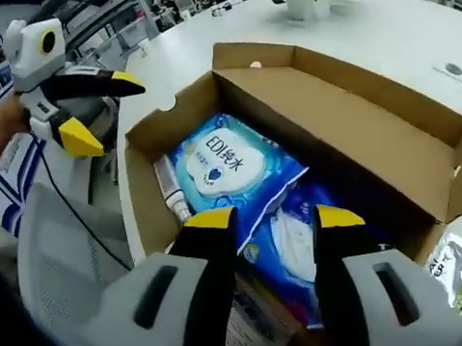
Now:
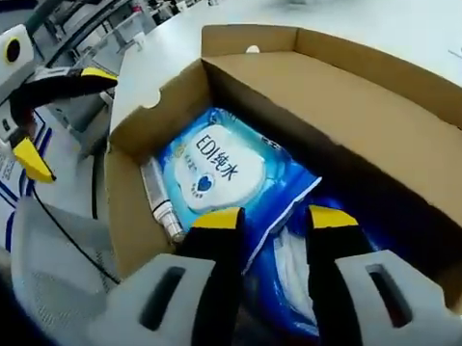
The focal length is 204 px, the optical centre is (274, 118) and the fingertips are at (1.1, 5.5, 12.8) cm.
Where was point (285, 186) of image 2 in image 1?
[280, 174]
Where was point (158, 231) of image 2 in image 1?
[170, 217]
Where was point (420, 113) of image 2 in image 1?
[396, 121]
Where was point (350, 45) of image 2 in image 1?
[340, 63]
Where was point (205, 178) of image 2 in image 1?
[215, 170]
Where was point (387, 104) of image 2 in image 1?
[367, 115]
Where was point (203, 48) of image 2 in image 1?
[214, 62]
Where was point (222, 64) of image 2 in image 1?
[230, 76]
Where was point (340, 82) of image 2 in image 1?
[331, 95]
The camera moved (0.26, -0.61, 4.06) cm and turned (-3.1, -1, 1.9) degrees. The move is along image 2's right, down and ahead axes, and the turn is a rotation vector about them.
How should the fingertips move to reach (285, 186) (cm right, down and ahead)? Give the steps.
Same point in image 1: (280, 174)
Lens distortion: small
Without the rotation = (280, 174) rotated by (3.1, 1, -1.9) degrees = (285, 162)
Shift in y = 162 - 186 = -24 px
Pixels from centre = 162 - 118 = 44 px
Depth = (focal length × move down - pixels from centre × move ahead) / shift = (204 × (-0.61) - 44 × 4.06) / (-24) = (-124.44 - 178.64) / (-24) = -303.08 / (-24) = 12.6 cm
Right of the camera ≈ 0.7 cm
Down from the camera ≈ 4.4 cm
Offset = (right, down, depth) - fingertips = (0.7, 4.4, 12.6) - (1.1, 5.5, 12.8) = (-0.4, -1.1, -0.2) cm
Between the fingers? maybe
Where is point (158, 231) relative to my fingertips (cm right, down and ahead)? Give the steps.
Same point in image 1: (170, 217)
Lens distortion: too large to triangulate
Estimated depth ≈ 15.0 cm
Right of the camera ≈ -11.1 cm
Down from the camera ≈ 10.9 cm
Offset = (right, down, depth) - fingertips = (-11.1, 10.9, 15.0) - (1.1, 5.5, 12.8) = (-12.2, 5.4, 2.2) cm
Between the fingers? no
